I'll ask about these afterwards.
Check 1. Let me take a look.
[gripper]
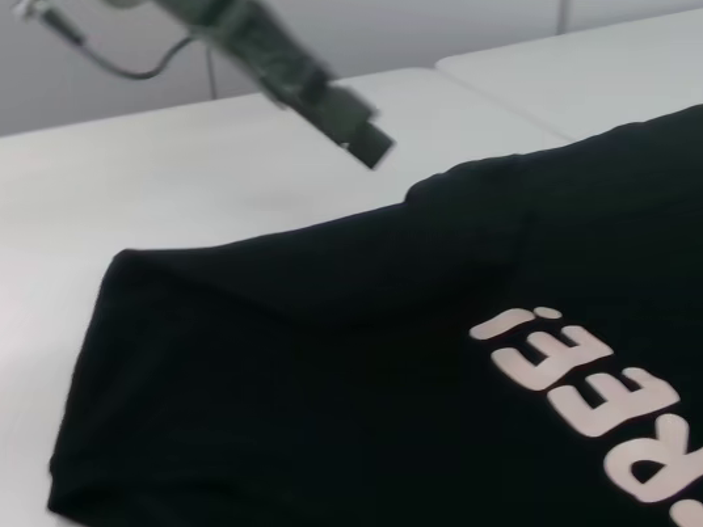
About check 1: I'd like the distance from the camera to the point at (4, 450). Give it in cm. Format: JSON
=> {"result_cm": 37.8}
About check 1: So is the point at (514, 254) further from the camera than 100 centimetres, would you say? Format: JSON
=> {"result": false}
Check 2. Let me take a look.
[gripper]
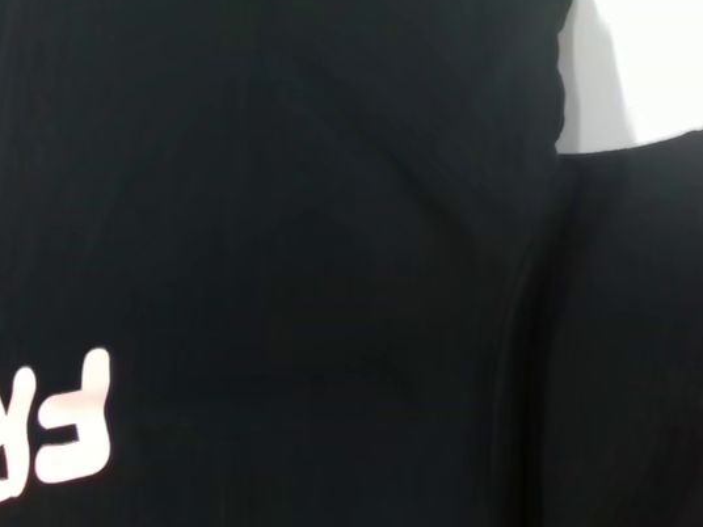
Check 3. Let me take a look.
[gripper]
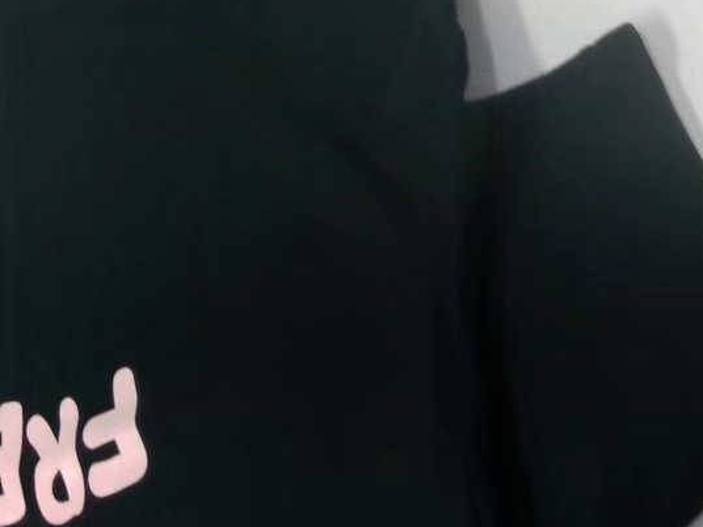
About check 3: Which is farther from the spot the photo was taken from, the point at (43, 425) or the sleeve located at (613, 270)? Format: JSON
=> {"result": "point at (43, 425)"}
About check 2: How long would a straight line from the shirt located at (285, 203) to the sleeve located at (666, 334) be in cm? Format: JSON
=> {"result_cm": 14.1}
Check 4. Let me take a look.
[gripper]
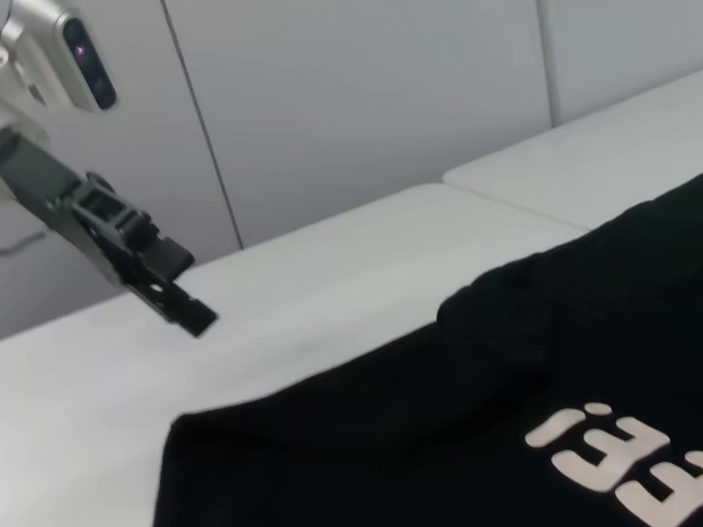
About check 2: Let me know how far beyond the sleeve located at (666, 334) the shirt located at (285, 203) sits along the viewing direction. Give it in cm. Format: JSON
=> {"result_cm": 7.6}
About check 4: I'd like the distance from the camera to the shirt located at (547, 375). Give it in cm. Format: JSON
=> {"result_cm": 47.9}
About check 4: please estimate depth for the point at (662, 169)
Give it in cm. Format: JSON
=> {"result_cm": 74.5}
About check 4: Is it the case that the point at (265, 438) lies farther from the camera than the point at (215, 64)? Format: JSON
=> {"result": false}
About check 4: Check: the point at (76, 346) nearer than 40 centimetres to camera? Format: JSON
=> {"result": false}
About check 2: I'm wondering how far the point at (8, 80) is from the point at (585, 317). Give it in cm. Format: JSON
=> {"result_cm": 30.5}
